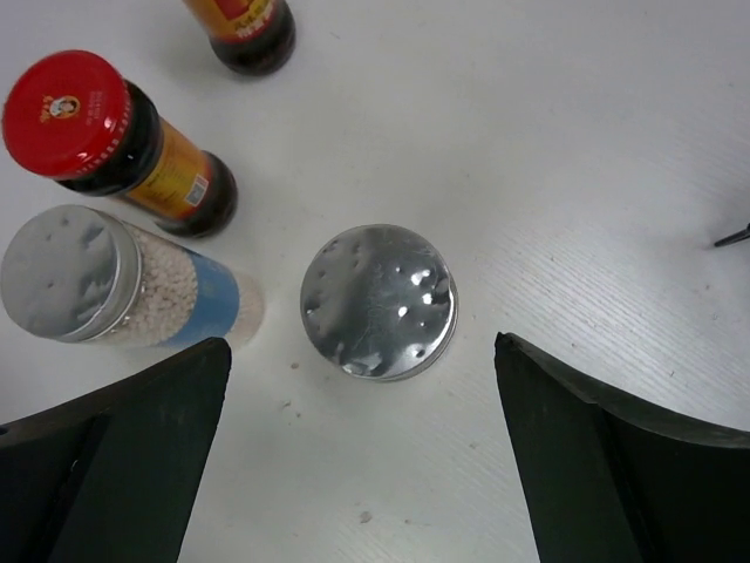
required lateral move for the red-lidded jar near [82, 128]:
left
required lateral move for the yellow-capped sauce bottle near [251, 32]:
left
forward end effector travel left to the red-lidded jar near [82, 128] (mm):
115
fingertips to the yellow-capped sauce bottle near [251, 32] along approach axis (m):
0.256
